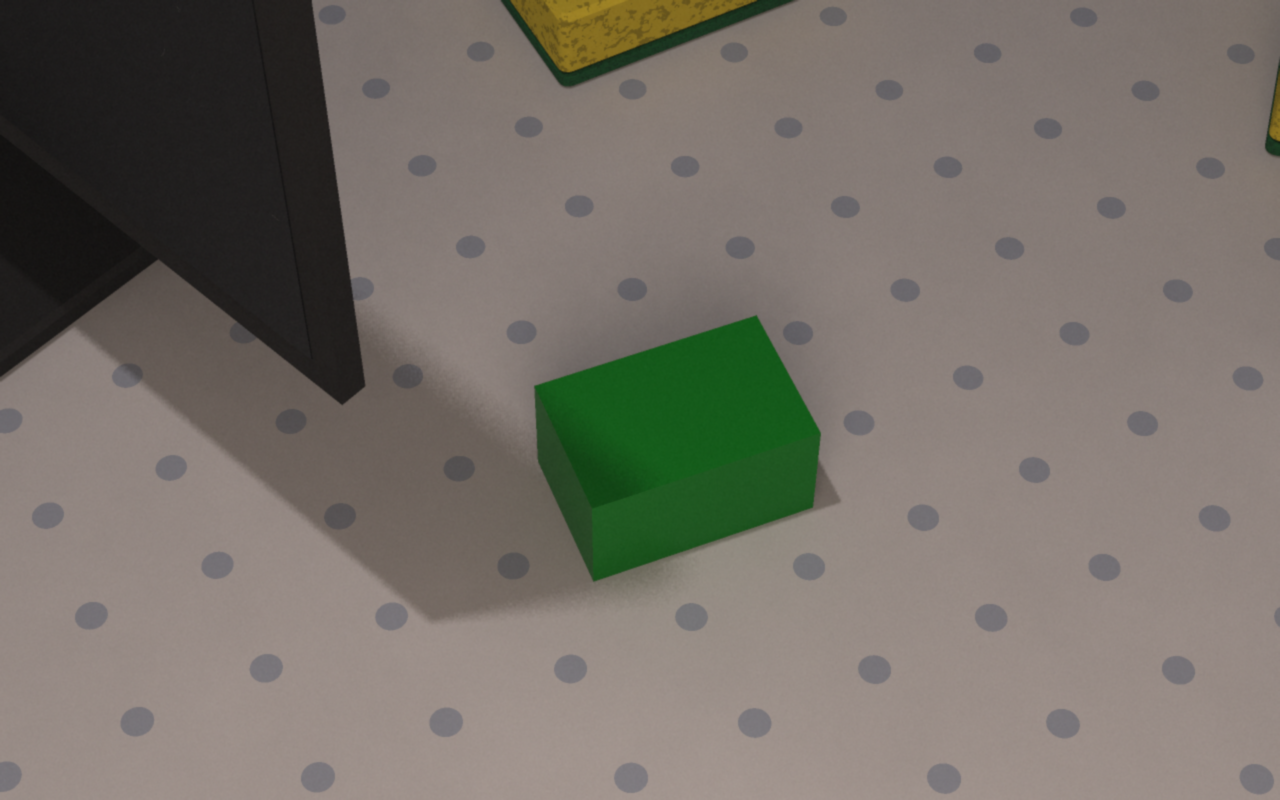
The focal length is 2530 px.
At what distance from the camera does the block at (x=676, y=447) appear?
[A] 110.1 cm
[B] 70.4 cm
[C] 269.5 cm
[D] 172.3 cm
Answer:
[B] 70.4 cm
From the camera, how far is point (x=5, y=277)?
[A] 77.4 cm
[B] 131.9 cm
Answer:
[A] 77.4 cm
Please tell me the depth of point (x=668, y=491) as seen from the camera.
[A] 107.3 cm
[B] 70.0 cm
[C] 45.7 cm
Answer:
[B] 70.0 cm
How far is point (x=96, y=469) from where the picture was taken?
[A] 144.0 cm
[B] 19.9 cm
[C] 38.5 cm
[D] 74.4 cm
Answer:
[D] 74.4 cm
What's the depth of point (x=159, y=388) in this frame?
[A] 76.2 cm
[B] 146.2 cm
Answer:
[A] 76.2 cm
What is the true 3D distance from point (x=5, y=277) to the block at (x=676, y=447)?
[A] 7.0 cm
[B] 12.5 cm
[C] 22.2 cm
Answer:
[C] 22.2 cm
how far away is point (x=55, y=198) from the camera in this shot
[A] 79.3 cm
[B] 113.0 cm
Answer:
[A] 79.3 cm
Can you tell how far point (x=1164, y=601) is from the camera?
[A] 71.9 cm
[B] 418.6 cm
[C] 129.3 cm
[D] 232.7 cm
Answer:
[A] 71.9 cm
